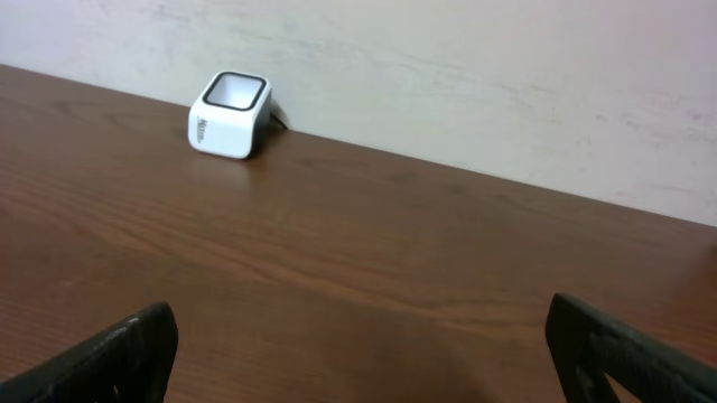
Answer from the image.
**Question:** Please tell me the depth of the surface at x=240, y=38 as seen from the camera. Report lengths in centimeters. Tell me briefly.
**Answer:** The surface at x=240, y=38 lies at roughly 56.9cm from the camera.

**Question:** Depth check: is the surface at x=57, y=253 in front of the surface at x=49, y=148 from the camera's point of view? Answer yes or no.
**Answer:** yes

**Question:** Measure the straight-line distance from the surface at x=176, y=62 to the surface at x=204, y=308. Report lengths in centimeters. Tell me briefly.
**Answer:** The distance of the surface at x=176, y=62 from the surface at x=204, y=308 is about 48.0cm.

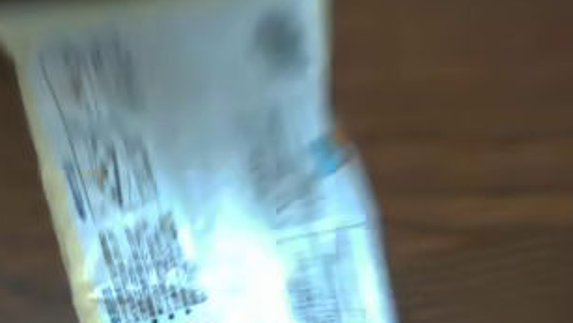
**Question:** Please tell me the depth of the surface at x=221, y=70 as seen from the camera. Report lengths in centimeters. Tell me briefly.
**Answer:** The surface at x=221, y=70 lies at roughly 20.4cm from the camera.

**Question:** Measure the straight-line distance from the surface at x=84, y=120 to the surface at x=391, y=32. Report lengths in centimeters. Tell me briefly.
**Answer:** The distance of the surface at x=84, y=120 from the surface at x=391, y=32 is about 15.7cm.

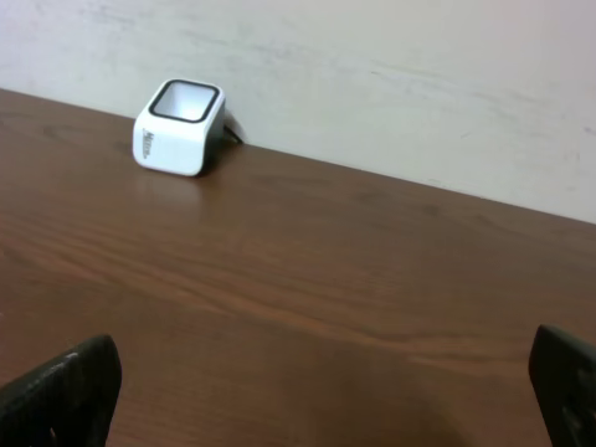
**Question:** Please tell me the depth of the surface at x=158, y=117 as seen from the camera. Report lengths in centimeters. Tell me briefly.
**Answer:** The surface at x=158, y=117 lies at roughly 49.1cm from the camera.

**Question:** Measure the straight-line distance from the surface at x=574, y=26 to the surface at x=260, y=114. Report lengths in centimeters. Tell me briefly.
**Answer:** The distance of the surface at x=574, y=26 from the surface at x=260, y=114 is about 42.7cm.

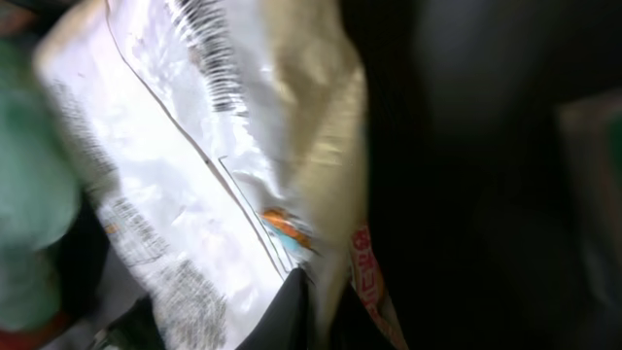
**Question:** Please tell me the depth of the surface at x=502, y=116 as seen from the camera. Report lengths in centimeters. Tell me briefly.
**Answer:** The surface at x=502, y=116 lies at roughly 11.1cm from the camera.

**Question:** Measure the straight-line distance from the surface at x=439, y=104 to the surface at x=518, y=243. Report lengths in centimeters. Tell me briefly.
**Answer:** The distance of the surface at x=439, y=104 from the surface at x=518, y=243 is about 6.0cm.

